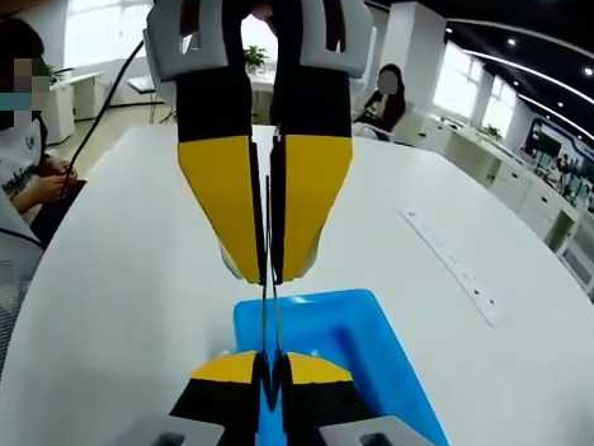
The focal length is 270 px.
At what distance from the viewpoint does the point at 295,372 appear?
3.36 inches

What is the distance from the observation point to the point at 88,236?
27.2 cm

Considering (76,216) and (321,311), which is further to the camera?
(76,216)

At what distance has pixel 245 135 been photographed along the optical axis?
71mm

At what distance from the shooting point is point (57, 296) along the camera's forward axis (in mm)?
191

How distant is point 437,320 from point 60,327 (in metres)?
0.413

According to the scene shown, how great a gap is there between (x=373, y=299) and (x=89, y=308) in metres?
0.271

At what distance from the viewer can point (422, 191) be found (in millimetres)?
604

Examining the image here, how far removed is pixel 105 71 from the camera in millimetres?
3049

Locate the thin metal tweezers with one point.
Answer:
[269, 266]

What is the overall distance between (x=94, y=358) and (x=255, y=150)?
226mm

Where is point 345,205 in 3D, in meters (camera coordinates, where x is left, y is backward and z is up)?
(-0.085, -0.461, 0.031)

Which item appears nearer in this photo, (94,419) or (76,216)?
(94,419)

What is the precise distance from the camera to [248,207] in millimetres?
75

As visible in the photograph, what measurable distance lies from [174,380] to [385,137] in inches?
92.16

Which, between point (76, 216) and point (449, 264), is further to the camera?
point (449, 264)

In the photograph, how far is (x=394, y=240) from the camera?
401 mm

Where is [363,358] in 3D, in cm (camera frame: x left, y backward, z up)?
(-6.2, -21.5, -12.1)
